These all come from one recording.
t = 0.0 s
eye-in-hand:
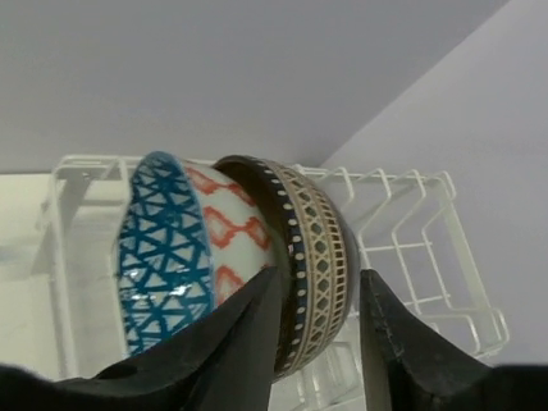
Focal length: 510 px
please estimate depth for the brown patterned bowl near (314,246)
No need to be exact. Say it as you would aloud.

twenty-two centimetres

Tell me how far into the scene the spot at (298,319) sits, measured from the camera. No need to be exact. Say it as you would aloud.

twenty-one centimetres

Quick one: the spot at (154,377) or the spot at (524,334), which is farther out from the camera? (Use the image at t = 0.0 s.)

the spot at (524,334)

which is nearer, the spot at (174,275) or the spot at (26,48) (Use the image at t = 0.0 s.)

the spot at (174,275)

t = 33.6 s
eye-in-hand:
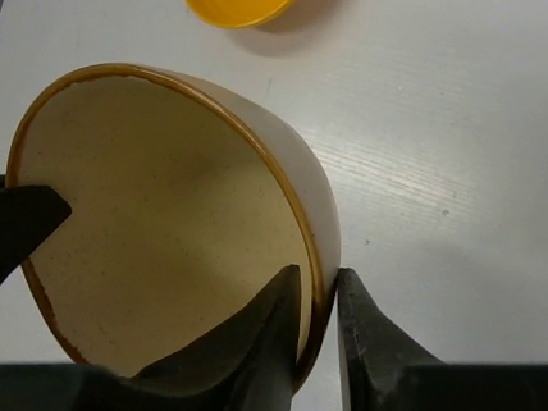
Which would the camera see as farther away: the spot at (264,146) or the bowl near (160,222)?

the bowl near (160,222)

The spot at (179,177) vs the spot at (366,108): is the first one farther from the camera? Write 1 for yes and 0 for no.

0

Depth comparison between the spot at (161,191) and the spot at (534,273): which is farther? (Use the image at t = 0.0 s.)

the spot at (534,273)

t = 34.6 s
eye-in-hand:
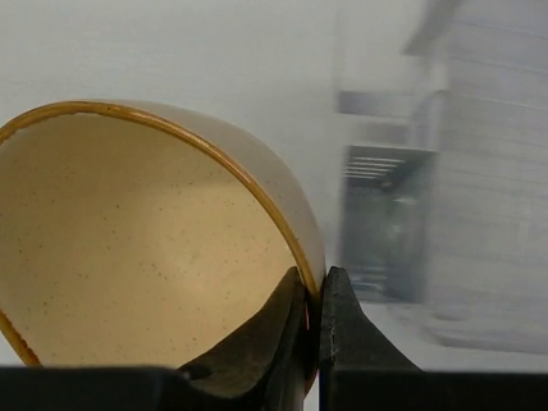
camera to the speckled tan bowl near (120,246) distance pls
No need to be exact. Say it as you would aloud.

eighteen centimetres

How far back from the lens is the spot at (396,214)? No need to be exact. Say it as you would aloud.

thirty-seven centimetres

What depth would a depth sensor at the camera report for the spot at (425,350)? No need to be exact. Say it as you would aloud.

thirty-six centimetres

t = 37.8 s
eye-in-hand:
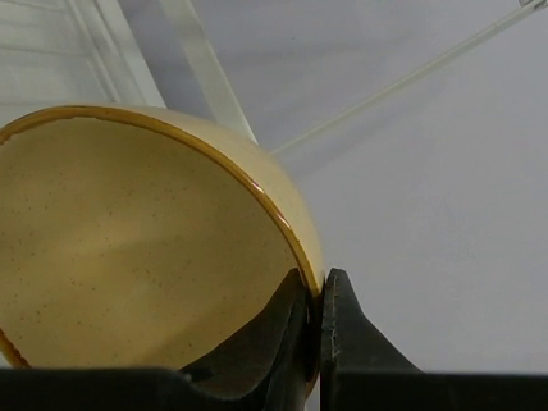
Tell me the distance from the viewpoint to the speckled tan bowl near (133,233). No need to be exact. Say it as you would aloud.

seventeen centimetres

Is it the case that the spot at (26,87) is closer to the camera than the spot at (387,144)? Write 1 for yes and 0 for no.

1

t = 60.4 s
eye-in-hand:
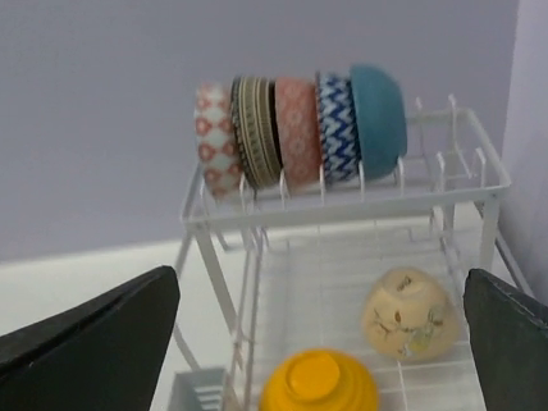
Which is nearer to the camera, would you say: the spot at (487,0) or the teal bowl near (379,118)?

the teal bowl near (379,118)

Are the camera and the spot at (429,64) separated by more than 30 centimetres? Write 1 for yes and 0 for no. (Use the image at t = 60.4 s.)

1

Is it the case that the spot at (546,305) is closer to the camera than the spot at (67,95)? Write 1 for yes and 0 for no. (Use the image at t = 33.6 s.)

0

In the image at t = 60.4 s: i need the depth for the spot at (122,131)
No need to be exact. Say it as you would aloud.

seventy-four centimetres

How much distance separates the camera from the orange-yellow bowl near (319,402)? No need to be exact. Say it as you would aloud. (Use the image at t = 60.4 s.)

forty-eight centimetres

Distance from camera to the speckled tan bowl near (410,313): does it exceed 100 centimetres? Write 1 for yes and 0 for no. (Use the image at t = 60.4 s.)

0

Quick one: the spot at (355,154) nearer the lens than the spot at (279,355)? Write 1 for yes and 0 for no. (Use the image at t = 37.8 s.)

0

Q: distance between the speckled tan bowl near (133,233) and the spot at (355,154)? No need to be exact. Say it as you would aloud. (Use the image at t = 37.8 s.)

twenty-one centimetres

